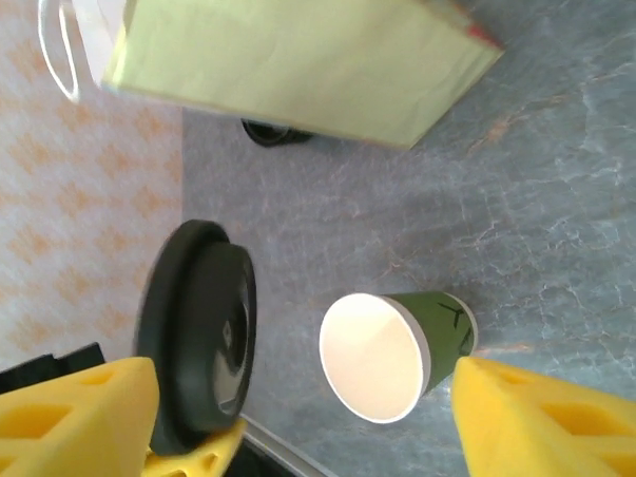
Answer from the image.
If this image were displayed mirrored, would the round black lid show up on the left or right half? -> right
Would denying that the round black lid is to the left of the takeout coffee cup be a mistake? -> yes
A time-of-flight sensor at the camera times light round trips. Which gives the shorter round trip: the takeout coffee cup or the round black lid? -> the round black lid
